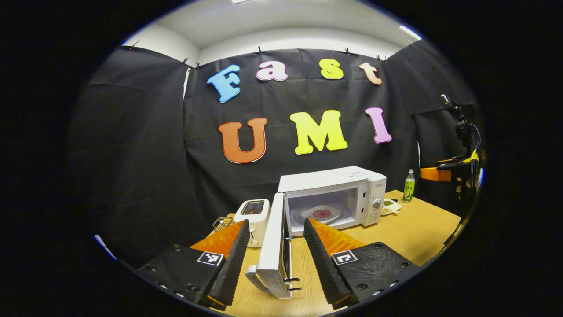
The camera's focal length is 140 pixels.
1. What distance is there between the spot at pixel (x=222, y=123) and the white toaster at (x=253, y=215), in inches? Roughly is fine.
about 25 inches
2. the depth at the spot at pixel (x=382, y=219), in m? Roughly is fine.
about 0.44 metres
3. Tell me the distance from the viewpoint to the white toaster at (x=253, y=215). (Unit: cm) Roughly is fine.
about 42 centimetres
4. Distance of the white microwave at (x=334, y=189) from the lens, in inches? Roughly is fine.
about 16 inches
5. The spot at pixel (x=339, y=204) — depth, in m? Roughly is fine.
about 0.56 metres
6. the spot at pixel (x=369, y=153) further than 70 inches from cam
no
